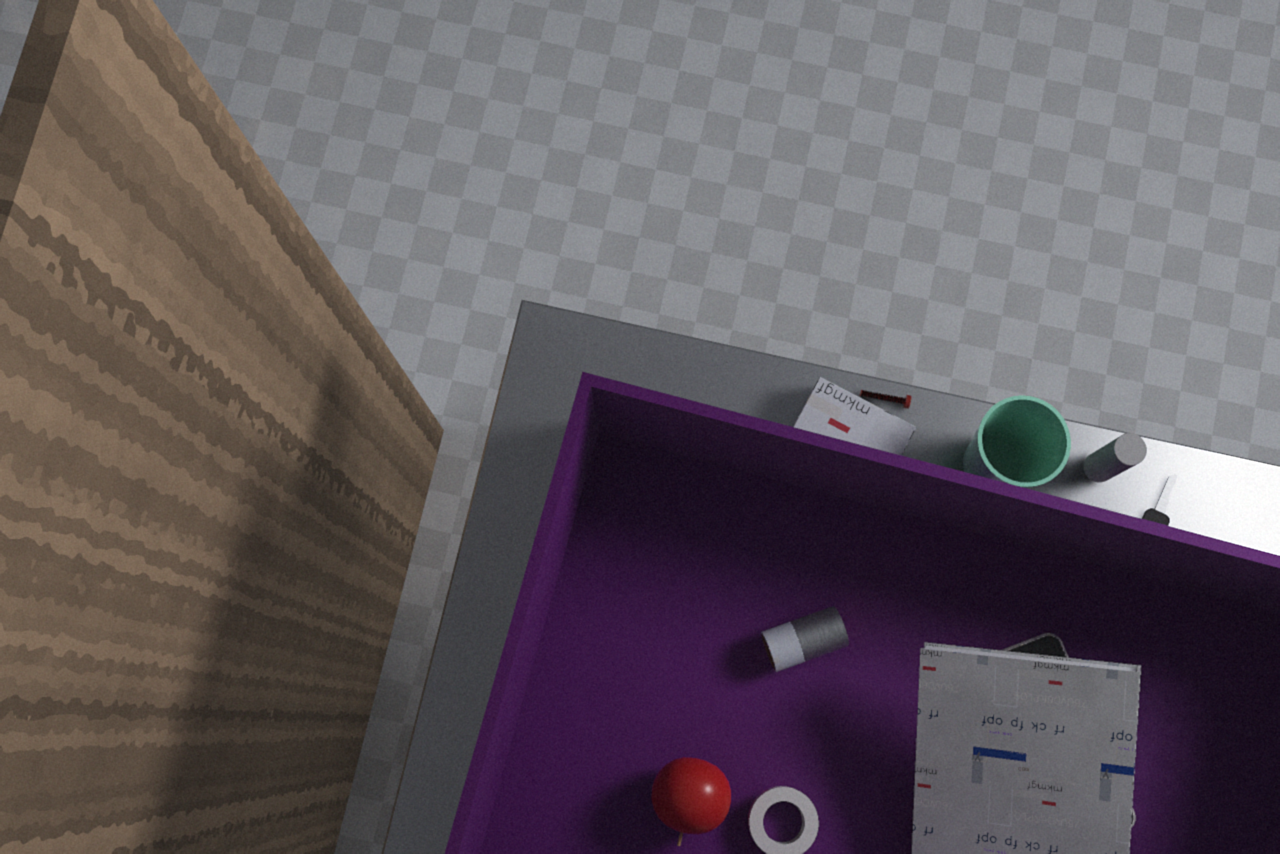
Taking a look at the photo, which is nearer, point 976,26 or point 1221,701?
point 1221,701

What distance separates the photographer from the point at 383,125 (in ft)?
6.946

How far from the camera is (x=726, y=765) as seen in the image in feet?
3.782

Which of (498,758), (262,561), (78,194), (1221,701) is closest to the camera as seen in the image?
(78,194)

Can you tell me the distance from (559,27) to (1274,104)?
3.389ft

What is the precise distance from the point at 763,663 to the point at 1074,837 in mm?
263

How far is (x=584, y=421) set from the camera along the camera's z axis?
1.062m

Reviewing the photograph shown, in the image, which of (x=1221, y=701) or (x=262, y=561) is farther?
(x=262, y=561)

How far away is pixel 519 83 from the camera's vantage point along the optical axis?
83.82 inches

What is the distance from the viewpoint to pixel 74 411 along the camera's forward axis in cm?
84.6

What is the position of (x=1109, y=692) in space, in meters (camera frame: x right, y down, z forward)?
(0.330, 0.187, 1.040)

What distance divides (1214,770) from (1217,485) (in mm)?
226

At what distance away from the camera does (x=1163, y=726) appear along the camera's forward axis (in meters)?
1.157

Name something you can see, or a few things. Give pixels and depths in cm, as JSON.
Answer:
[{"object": "battery", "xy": [805, 638], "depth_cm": 113.9}, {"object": "cup", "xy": [1019, 443], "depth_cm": 118.7}]

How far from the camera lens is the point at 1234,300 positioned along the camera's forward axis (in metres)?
2.061

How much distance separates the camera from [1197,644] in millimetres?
1170

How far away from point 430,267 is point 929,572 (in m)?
1.090

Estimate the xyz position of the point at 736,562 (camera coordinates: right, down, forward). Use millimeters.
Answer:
(77, 108, 1184)
